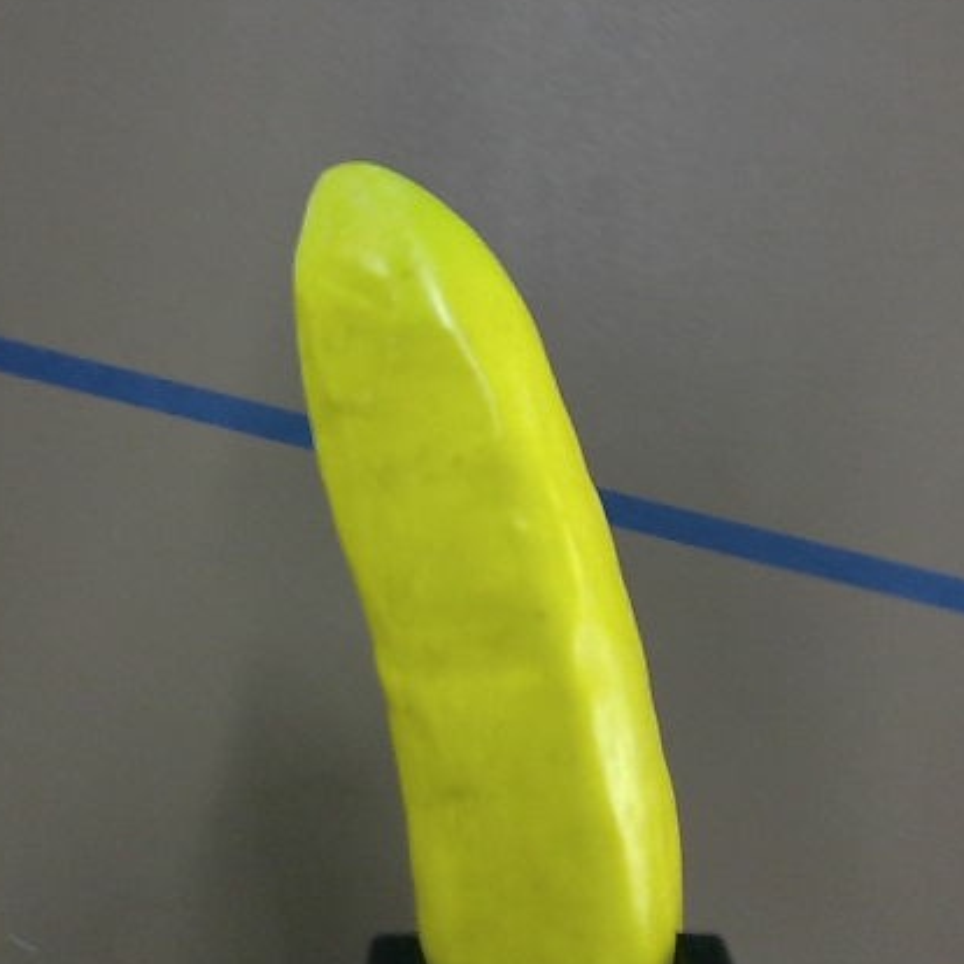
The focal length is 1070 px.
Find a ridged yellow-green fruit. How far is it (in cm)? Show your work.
Position in the image: (476, 539)
Edge pixels: (362, 597), (610, 544)
Span in the image = sqrt((610 - 362)^2 + (597 - 544)^2) = 254 px
Physical span ≈ 3.8 cm
Distance = focal length * physical span / span in the image = 1070 * 3.8 / 254 = 16.0 cm
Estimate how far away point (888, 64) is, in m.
0.357
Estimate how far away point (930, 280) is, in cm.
34.2
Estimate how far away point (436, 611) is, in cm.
15.1
